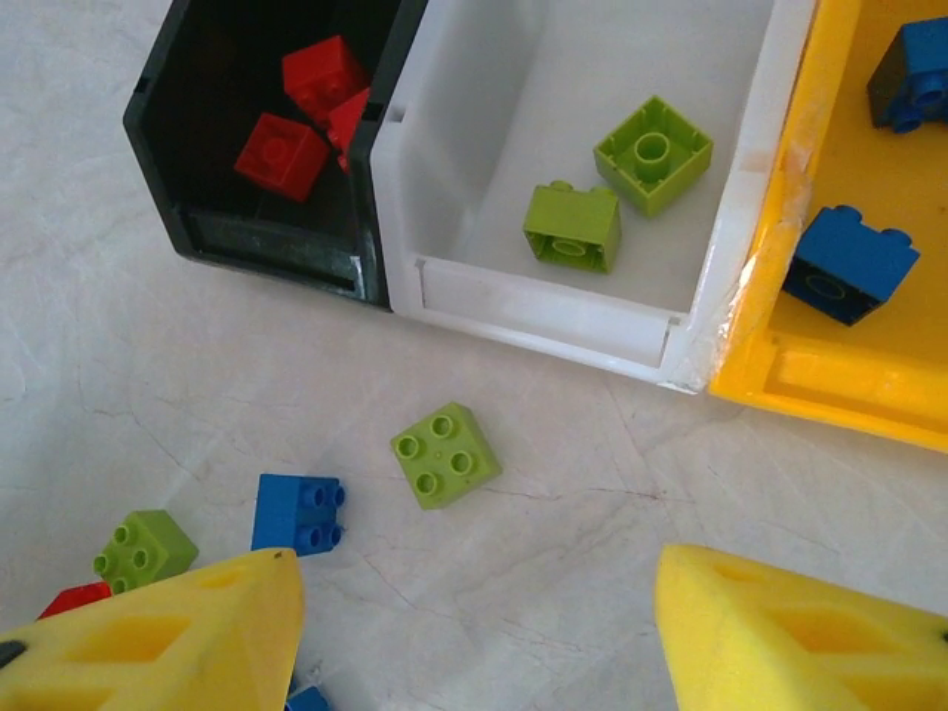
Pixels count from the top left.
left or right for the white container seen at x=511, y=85 right
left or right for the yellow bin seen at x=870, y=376 right
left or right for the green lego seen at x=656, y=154 right
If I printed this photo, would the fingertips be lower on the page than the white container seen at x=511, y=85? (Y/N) Y
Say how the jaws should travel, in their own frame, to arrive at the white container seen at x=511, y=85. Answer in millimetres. 17 to the right, 67 up, 214 forward
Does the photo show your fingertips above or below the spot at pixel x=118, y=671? above
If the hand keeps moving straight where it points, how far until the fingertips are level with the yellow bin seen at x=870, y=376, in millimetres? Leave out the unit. 80
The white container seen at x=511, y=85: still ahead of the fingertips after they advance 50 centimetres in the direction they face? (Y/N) N
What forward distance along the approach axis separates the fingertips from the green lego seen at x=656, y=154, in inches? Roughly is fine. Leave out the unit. 7
